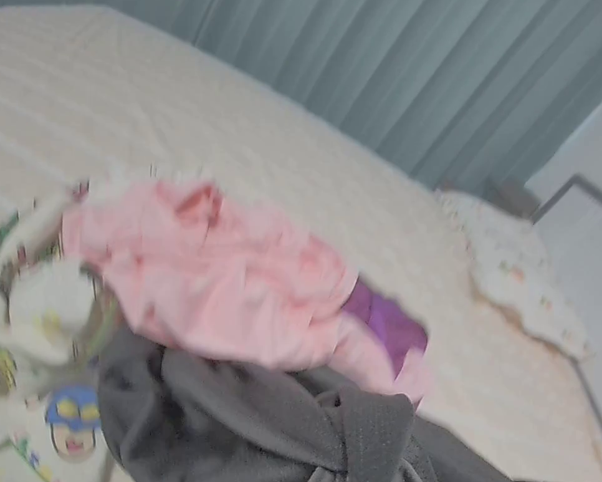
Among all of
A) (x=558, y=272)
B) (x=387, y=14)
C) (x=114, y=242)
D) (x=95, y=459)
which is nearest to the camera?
(x=95, y=459)

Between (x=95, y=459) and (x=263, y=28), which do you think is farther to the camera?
(x=263, y=28)

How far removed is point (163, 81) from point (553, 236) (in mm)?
1345

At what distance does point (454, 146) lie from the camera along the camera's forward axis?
143.7cm

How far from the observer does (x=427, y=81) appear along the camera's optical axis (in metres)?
1.317

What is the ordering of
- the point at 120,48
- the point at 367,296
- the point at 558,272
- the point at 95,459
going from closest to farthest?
1. the point at 95,459
2. the point at 367,296
3. the point at 120,48
4. the point at 558,272

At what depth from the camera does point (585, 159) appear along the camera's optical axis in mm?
1063

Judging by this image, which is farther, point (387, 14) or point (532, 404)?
point (387, 14)

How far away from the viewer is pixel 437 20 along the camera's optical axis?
1.178 meters

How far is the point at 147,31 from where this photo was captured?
102.6cm

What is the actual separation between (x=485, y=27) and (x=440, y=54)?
23.3 centimetres

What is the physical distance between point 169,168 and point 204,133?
0.165 m

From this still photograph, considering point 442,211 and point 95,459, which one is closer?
point 95,459

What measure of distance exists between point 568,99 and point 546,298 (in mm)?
1152

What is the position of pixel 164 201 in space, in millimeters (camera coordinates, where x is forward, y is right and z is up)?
(281, -119, 36)

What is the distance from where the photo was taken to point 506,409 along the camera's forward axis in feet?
1.343

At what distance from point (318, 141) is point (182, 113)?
0.409 metres

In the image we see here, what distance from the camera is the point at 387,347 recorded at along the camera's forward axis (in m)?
0.341

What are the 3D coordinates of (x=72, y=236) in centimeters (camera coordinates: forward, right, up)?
(24.2, -18.5, 0.9)

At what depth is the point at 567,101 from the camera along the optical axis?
1177 millimetres

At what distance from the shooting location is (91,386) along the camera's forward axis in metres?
0.182

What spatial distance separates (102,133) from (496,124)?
5.035ft

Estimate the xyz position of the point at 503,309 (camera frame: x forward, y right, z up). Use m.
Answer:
(0.663, 0.480, -0.154)
